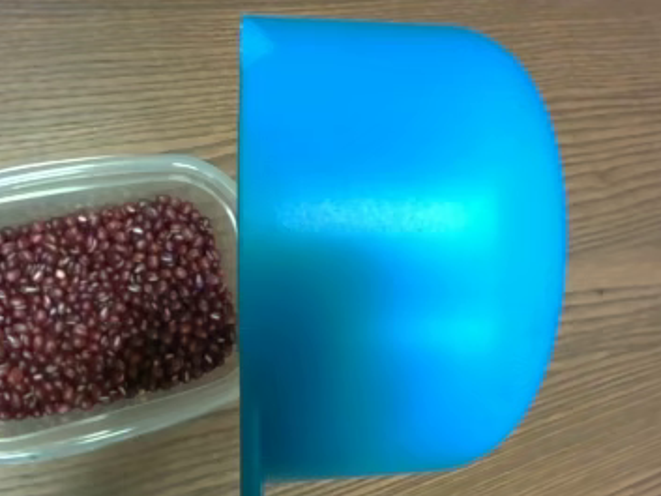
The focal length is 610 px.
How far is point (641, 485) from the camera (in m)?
0.444
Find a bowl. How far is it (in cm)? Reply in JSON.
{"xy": [34, 191], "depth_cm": 25.2}
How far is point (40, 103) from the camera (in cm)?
31.9
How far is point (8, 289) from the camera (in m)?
0.281
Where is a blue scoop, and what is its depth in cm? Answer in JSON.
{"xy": [399, 219], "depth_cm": 8.2}
